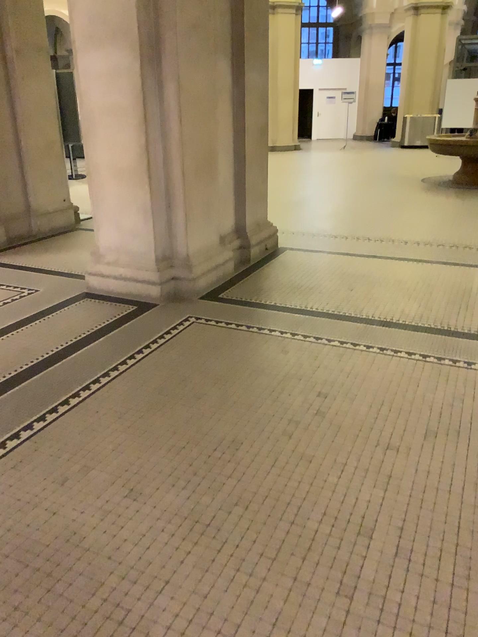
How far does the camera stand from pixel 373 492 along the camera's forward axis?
1.99 m

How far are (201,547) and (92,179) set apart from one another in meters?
3.09

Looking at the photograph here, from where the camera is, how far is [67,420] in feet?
8.17

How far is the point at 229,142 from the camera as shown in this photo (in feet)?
14.6

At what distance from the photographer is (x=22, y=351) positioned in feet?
10.5

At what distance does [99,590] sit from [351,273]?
11.4 feet

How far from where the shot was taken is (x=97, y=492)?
2010 mm

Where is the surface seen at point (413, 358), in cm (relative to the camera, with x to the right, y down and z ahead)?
(101, 27, 304)

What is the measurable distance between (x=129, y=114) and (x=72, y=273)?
1.63 m

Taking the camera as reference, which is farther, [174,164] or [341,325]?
[174,164]

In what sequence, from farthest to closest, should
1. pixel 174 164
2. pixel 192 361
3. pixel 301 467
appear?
pixel 174 164, pixel 192 361, pixel 301 467

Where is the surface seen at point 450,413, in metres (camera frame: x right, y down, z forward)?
(1.01, 0.48, 2.50)

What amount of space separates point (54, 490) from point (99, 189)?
260 cm

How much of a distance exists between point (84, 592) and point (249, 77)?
4.24m

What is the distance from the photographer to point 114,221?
404cm

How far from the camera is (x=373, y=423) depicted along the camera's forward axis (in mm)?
2434

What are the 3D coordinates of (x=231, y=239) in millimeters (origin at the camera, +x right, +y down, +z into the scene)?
(-58, -659, 4789)

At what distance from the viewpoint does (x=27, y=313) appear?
3783 millimetres

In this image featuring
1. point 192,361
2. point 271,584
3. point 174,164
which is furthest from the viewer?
point 174,164

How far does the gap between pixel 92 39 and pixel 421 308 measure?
2950mm

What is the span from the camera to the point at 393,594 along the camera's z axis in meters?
1.58

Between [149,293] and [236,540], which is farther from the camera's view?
[149,293]
